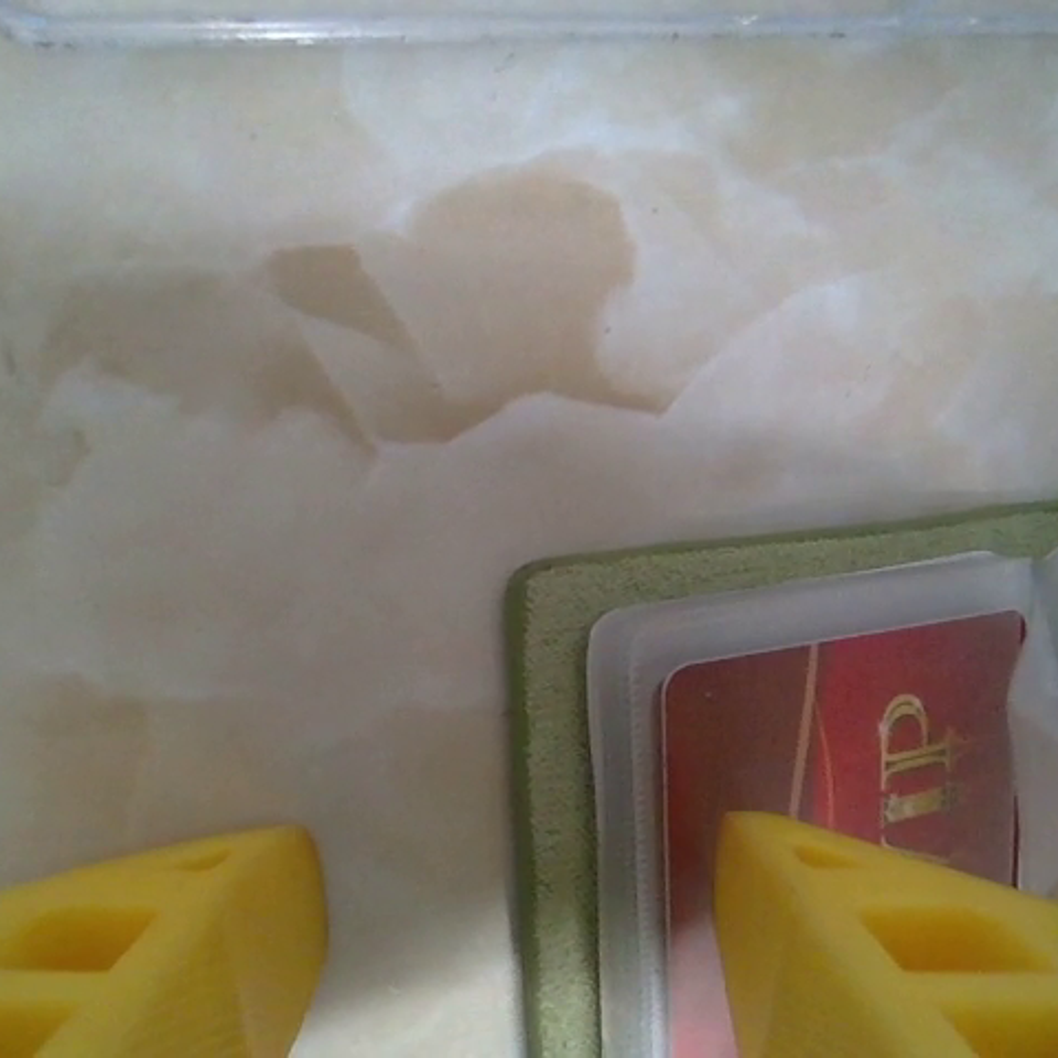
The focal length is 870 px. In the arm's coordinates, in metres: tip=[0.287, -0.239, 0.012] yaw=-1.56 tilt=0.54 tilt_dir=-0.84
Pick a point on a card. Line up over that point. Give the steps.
Card: at (845, 739)
Where the gripper would land: (486, 831)
Offset right in the picture: about 0.045 m
Offset up in the picture: about 0.008 m
Picture right, in the arm's axes = (cos(yaw), sin(yaw)) = (cos(-1.56), sin(-1.56)) = (0.011, -1.000)
Picture up, in the arm's axes = (-sin(yaw), cos(yaw)) = (1.000, 0.011)
Move = offset right * picture right + offset up * picture up = 0.045 * (0.011, -1.000) + 0.008 * (1.000, 0.011) = (0.008, -0.045) m
Target = tip + move = (0.287, -0.239) + (0.008, -0.045) = (0.295, -0.284) m
Length of the move = sqrt(0.008^2 + (-0.045)^2) = 0.046 m
Lined up before the move (within 0.02 m)? 0.046 >= 0.02, so no
